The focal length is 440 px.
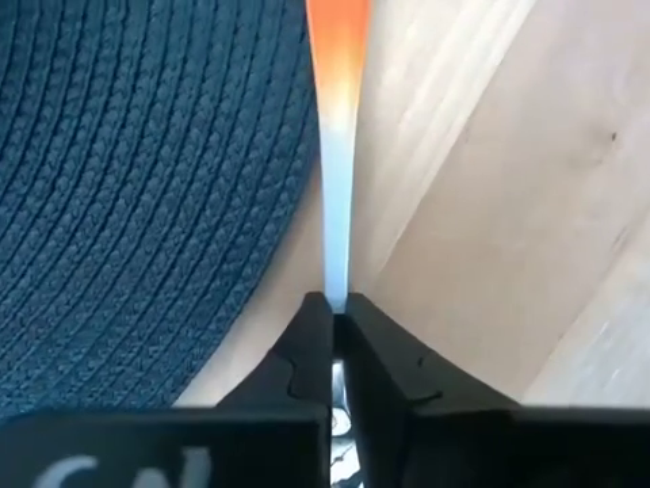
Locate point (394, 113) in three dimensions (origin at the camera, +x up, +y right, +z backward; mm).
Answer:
(25, 13, -85)

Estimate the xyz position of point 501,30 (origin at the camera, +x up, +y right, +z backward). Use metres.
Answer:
(0.038, 0.031, -0.080)

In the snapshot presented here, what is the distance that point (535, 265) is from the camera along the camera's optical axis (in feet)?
0.31

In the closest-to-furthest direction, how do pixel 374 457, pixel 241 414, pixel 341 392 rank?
pixel 241 414, pixel 374 457, pixel 341 392

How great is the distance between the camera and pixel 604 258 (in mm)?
93

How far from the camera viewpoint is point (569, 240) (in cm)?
9.2

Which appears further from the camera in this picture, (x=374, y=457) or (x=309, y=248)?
(x=309, y=248)

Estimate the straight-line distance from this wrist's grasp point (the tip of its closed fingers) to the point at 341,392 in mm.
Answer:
21

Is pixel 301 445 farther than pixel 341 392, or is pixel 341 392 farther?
pixel 341 392

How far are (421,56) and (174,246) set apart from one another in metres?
0.06

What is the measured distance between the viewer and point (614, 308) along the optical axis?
9.6 cm

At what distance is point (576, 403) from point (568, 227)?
42mm

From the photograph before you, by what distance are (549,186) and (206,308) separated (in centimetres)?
7.6

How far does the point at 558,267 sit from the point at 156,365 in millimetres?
91

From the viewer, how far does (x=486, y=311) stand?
0.314ft

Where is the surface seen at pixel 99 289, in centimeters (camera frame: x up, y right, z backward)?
(-1.0, -5.1, -9.4)

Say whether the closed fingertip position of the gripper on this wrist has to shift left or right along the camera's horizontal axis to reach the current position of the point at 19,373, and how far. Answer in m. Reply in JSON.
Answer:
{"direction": "left", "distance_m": 0.074}

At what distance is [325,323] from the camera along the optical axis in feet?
0.28

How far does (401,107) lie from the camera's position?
84 mm

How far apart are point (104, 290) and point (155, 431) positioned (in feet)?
0.24

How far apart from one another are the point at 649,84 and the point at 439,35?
4.0 cm

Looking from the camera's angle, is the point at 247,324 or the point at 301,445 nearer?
the point at 301,445

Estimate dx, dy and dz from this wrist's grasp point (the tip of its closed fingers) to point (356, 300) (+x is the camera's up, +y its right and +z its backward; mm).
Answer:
(5, 6, 16)

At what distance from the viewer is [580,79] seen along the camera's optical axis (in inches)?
3.28

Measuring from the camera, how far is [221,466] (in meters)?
0.03

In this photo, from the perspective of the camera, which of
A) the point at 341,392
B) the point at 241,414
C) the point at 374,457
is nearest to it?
the point at 241,414
